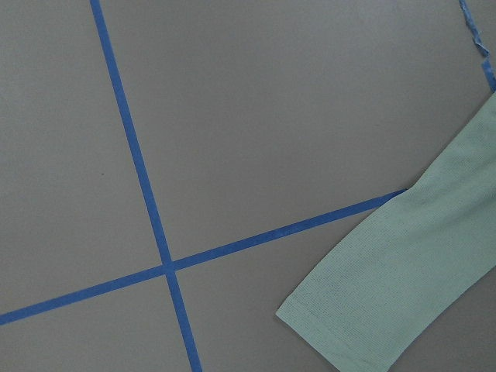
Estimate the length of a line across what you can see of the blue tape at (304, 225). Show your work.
Physical size ≈ 24.2 cm
Opposite edges: (174, 266), (393, 197)
Size in the image = √((393 - 174)² + (266 - 197)²) = 230 px
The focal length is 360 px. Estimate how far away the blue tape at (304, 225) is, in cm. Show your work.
Distance from the camera = focal length × physical size / size in the image = 360 × 24.2 / 230 = 37.9 cm
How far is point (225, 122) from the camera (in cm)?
38.8
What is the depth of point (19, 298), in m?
0.36
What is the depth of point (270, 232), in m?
0.38
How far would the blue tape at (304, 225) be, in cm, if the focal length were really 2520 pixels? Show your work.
Distance from the camera = focal length × physical size / size in the image = 2520 × 24.2 / 230 = 265.1 cm
